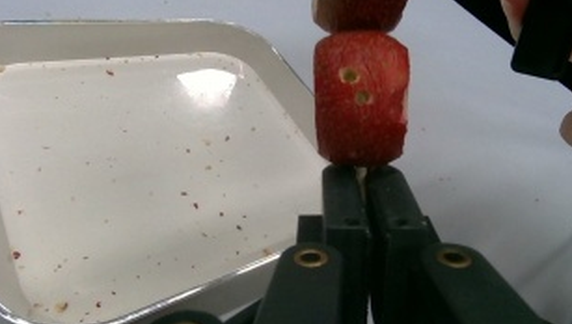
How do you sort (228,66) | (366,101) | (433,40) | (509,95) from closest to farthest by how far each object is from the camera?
(366,101) < (228,66) < (509,95) < (433,40)

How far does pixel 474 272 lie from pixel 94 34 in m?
0.207

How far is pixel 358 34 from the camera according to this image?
88mm

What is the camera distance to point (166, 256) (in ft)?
0.491

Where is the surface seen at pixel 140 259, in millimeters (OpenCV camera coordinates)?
(-51, 35, 146)

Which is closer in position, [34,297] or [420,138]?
[34,297]

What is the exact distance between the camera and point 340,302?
0.061 m

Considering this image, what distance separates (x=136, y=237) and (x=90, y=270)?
19 mm

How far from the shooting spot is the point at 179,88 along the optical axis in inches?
8.44

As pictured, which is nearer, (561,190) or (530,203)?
(530,203)

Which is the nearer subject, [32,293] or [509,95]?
[32,293]

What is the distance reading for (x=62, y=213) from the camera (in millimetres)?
151

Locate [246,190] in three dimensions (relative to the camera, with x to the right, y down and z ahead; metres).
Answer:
(-0.017, 0.013, 0.181)

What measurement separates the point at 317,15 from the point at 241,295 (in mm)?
102

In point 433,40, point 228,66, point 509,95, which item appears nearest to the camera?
point 228,66

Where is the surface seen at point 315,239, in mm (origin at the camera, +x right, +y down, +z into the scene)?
(6, 16, 85)

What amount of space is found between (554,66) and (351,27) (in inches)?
3.25

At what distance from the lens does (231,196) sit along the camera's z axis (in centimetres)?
17.6

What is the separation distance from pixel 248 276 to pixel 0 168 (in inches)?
3.92

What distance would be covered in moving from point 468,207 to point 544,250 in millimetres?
49

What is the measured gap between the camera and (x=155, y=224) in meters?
0.157

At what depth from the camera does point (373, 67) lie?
0.279 ft

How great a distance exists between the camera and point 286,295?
0.061m
